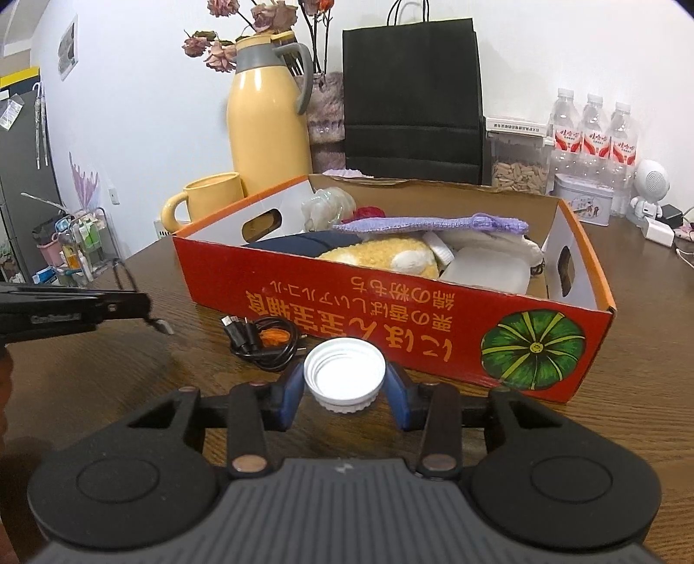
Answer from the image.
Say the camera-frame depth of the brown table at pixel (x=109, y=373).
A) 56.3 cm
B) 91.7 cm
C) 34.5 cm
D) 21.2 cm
D

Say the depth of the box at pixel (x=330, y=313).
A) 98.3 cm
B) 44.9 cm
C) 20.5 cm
C

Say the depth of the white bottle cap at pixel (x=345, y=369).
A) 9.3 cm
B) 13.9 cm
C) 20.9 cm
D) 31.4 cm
B

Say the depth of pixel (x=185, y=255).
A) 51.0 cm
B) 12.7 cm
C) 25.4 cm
C

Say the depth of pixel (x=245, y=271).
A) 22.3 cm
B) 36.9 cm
A

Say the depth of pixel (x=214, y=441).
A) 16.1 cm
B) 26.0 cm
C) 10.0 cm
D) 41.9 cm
A

